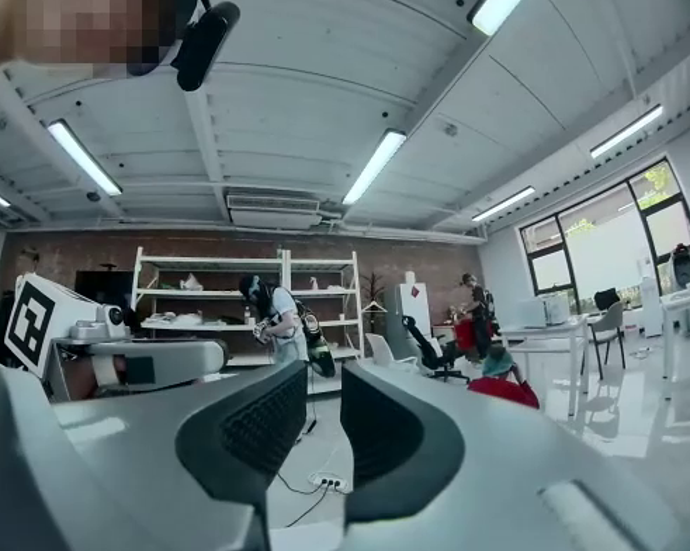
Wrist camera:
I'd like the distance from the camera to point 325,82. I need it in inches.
53.3
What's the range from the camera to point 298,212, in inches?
117.0
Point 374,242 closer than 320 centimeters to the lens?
no
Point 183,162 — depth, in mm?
1957
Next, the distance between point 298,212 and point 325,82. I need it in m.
1.830
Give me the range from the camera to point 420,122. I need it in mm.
1592
